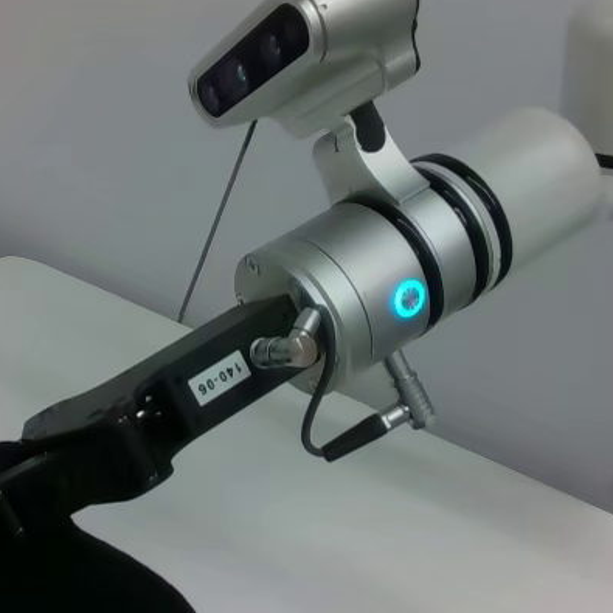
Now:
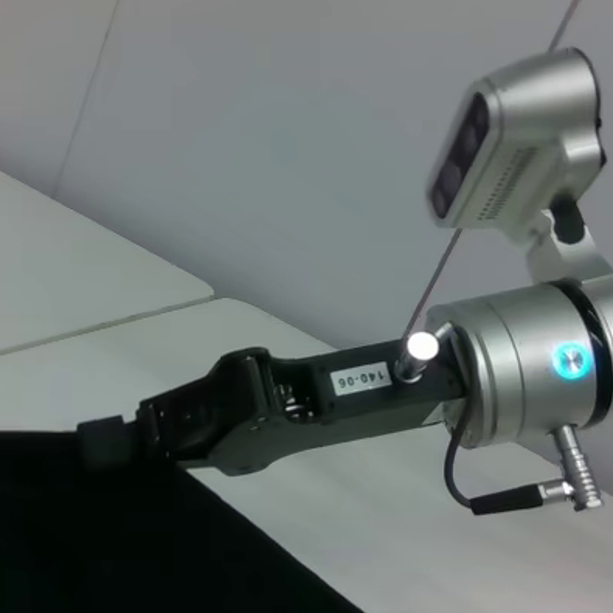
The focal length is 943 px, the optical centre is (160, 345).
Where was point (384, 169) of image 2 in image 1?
[158, 114]
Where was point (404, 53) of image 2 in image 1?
out of view
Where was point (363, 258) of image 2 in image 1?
[146, 206]
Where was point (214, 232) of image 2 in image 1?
out of view
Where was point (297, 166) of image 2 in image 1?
[71, 114]
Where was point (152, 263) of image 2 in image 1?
out of view
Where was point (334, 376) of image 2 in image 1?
moved
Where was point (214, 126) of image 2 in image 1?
out of view
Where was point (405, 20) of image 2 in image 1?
out of view
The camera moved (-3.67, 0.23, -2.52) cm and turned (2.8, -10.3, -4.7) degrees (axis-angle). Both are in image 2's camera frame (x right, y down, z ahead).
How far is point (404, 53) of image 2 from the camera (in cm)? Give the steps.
In image 1: out of view, so can't triangulate
Depth by eye ≈ 79.9 cm
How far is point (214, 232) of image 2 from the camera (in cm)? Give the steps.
In image 1: out of view, so can't triangulate
Depth by eye ≈ 90.5 cm
